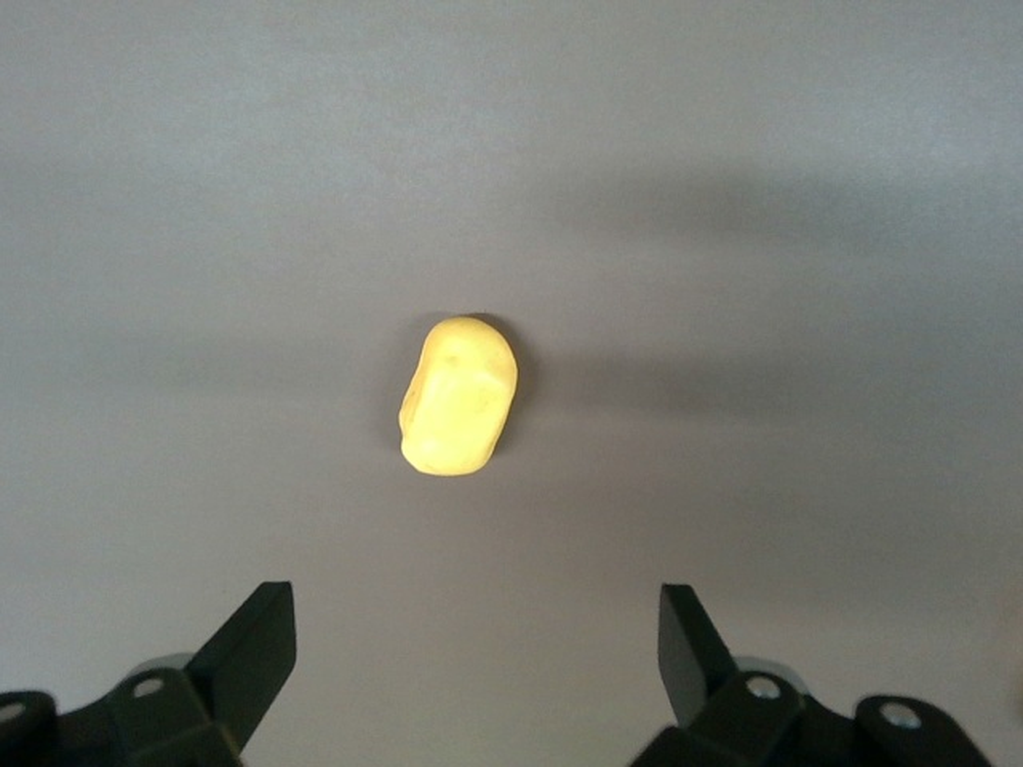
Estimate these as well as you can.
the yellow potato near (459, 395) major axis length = 86 millimetres
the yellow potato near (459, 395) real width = 52 millimetres
